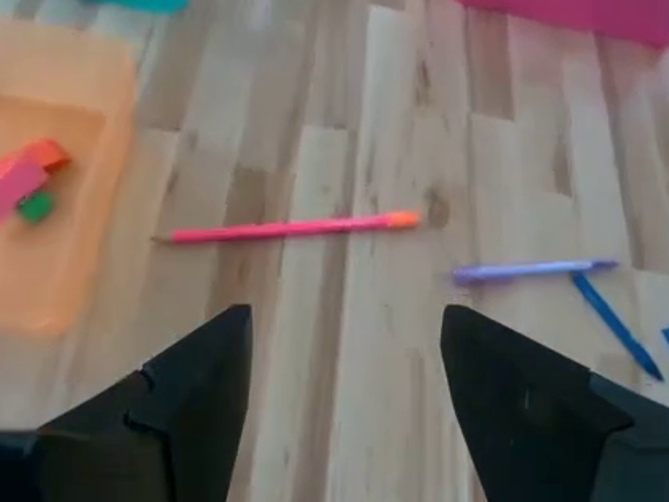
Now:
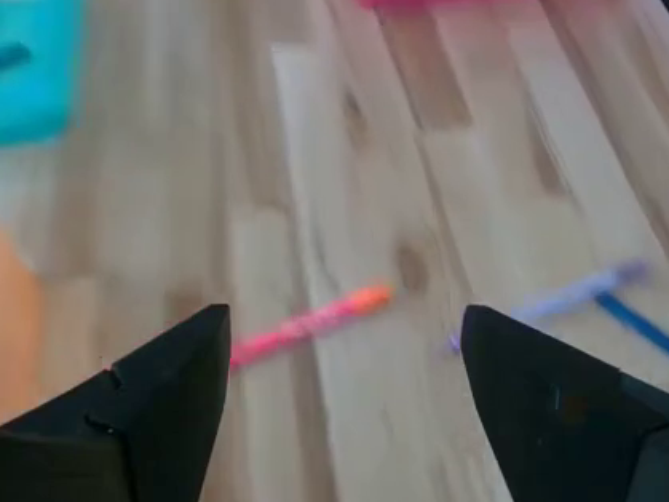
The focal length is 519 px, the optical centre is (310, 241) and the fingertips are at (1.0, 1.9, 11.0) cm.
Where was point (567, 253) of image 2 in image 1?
[559, 237]
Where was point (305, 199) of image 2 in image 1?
[368, 131]
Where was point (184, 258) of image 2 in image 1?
[258, 140]
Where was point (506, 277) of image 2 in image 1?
[508, 239]
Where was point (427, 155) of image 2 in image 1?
[471, 130]
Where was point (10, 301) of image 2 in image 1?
[113, 126]
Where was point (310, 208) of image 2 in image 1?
[370, 139]
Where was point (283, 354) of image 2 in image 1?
[320, 244]
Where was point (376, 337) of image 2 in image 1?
[398, 254]
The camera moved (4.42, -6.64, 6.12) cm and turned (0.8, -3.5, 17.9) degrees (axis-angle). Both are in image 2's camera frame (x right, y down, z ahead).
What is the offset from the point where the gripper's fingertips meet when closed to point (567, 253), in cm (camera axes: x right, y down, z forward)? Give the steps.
Match in image 1: (559, 237)
Lens distortion: small
Corrected for the turn = (559, 237) rotated by (-0.8, 3.5, -17.9) degrees = (586, 160)
Parallax in y = 160 - 253 = -93 px
Pixels from centre = 160 - 241 = -81 px
Depth = (focal length * move down - pixels from centre * move ahead) / parallax = (519 * (-6.64) - (-81) * 6.12) / (-93) = (-3446.16 - (-495.72)) / (-93) = -2950.44 / (-93) = 31.7 cm
Right of the camera = (x - centre x) * depth / focal length = (567 - 310) * 31.7 / 519 = 15.7 cm
Down from the camera = (y - centre y) * depth / focal length = (253 - 241) * 31.7 / 519 = 0.7 cm
From the fingertips = (right, down, depth) - fingertips = (15.7, 0.7, 31.7) - (1.0, 1.9, 11.0) = (14.7, -1.2, 20.7) cm
Would closing now pinch that exact spot? no
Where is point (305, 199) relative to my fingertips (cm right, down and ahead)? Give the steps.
Match in image 1: (368, 131)
Lens distortion: small
Corrected for the turn = (368, 131) rotated by (-0.8, 3.5, -17.9) degrees = (364, 120)
Parallax in y = 120 - 199 = -79 px
Pixels from centre = 120 - 241 = -121 px
Depth = (focal length * move down - pixels from centre * move ahead) / parallax = (519 * (-6.64) - (-121) * 6.12) / (-79) = (-3446.16 - (-740.52)) / (-79) = -2705.64 / (-79) = 34.2 cm
Right of the camera = (x - centre x) * depth / focal length = (305 - 310) * 34.2 / 519 = -0.3 cm
Down from the camera = (y - centre y) * depth / focal length = (199 - 241) * 34.2 / 519 = -2.8 cm
From the fingertips = (right, down, depth) - fingertips = (-0.3, -2.8, 34.2) - (1.0, 1.9, 11.0) = (-1.3, -4.7, 23.2) cm
Would closing now pinch that exact spot? no
